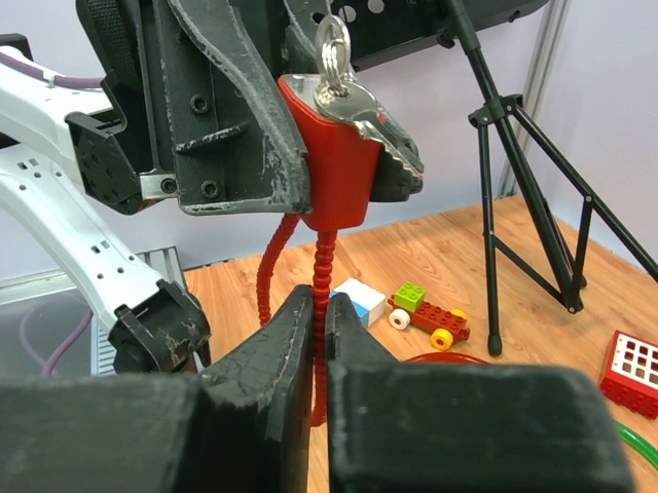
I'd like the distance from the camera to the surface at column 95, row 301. 413 millimetres or so.
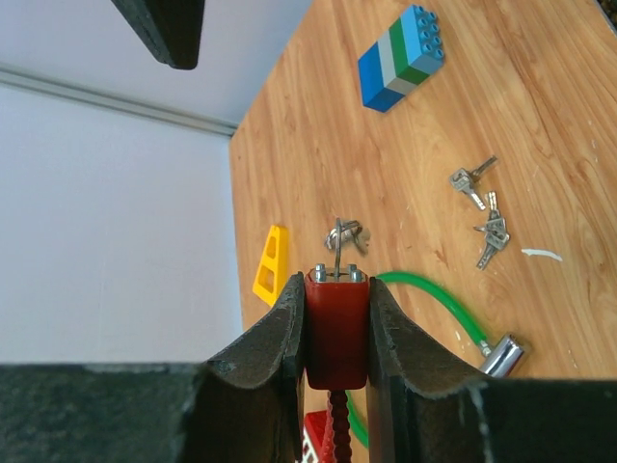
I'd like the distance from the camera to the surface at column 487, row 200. 349 millimetres or so.
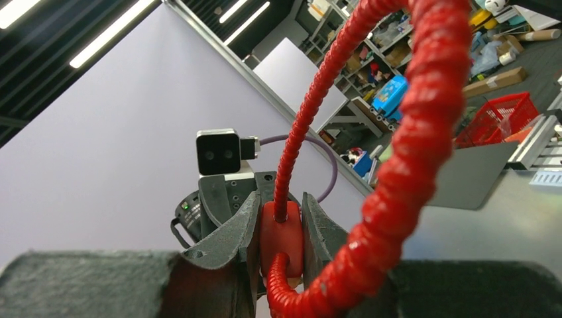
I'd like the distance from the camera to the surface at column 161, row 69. 769 millimetres or so.
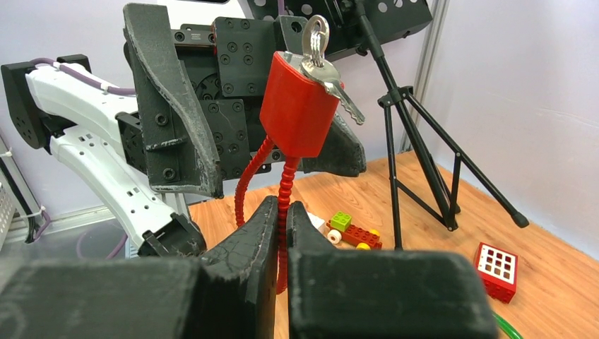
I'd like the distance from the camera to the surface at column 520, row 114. 688 millimetres or so.
